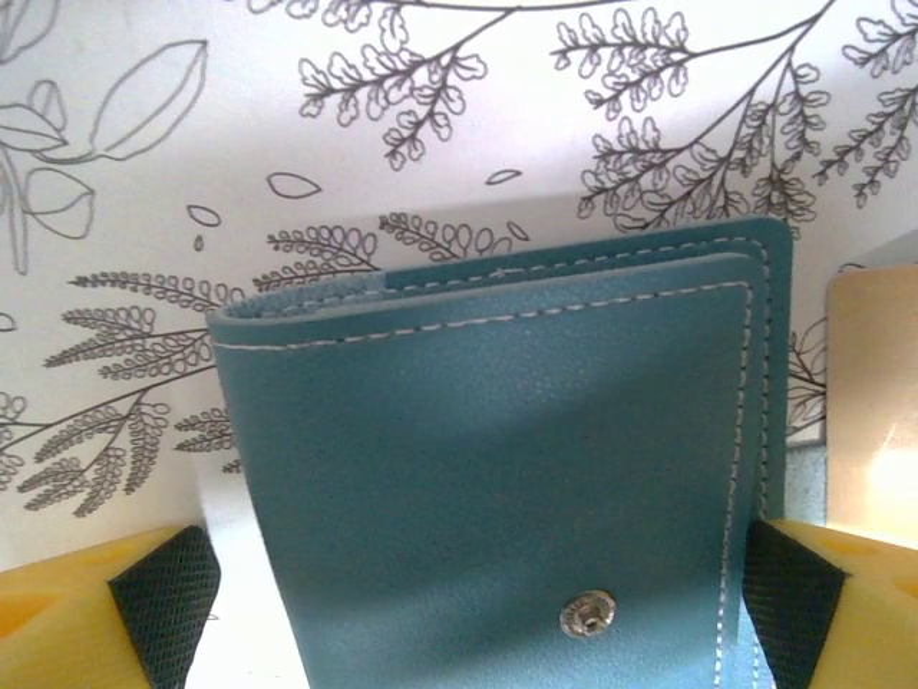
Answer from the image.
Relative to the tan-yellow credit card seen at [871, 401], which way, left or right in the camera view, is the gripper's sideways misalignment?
left
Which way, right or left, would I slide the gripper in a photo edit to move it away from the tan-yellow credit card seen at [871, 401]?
left
